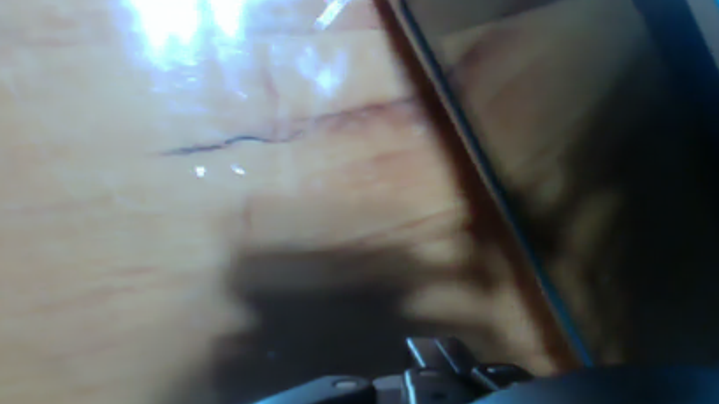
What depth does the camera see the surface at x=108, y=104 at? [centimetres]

about 39.9 cm

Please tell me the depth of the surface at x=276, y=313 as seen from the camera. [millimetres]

about 427 mm

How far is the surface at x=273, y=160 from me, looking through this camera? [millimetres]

about 416 mm

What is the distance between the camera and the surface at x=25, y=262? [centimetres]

about 40.3 cm

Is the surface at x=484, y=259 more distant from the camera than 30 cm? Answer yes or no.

yes

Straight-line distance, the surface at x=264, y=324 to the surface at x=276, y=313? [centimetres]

about 0.9 cm

